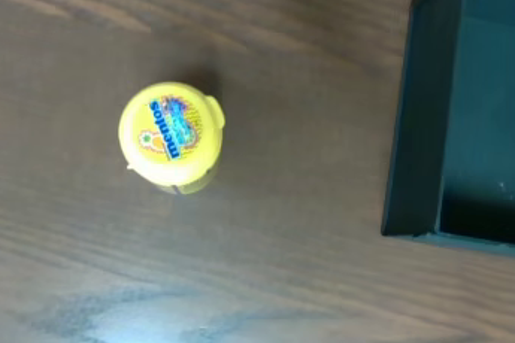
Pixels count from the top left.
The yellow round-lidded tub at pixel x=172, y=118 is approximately 2.2 inches in width.
